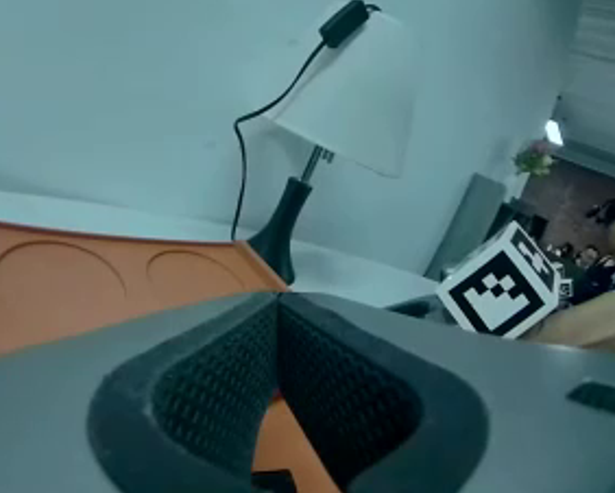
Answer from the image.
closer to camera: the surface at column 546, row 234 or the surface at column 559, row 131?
That's the surface at column 559, row 131.
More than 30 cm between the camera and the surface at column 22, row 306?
Nope.
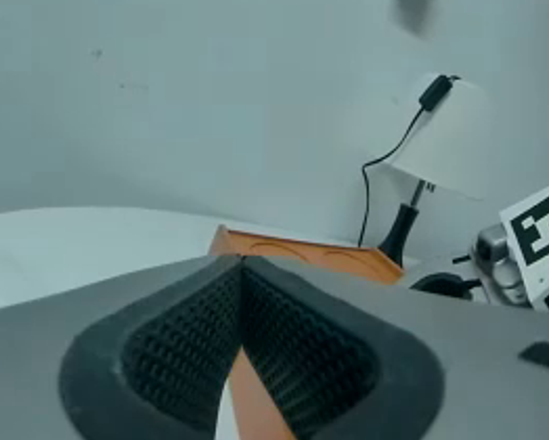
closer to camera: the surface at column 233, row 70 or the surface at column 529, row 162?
That's the surface at column 233, row 70.
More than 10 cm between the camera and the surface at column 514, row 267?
Yep.
